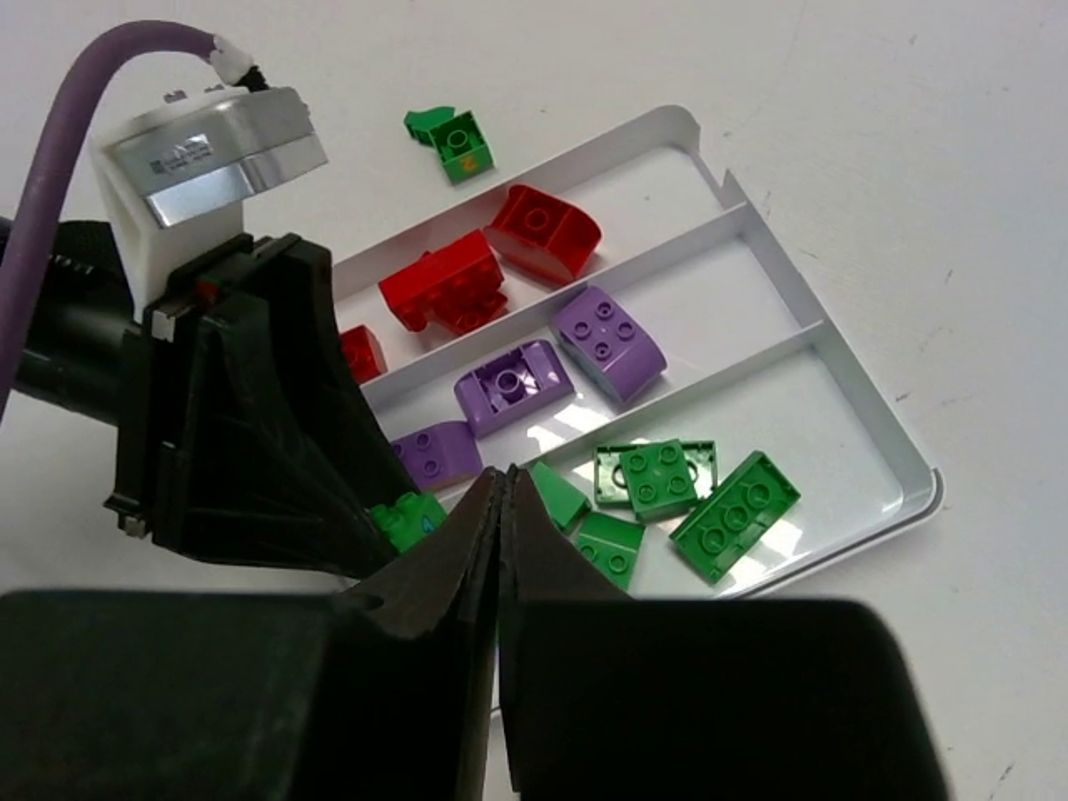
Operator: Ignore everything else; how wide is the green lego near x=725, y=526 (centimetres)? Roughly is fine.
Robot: About 3 centimetres across.
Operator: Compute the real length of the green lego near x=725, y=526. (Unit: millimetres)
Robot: Around 65 millimetres, longest side.
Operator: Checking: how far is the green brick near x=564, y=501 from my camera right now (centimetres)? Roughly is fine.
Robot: Close to 33 centimetres.
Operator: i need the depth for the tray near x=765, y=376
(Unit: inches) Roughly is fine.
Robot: Estimated at 14 inches.
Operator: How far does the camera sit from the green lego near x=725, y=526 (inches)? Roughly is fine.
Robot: Depth: 13 inches.
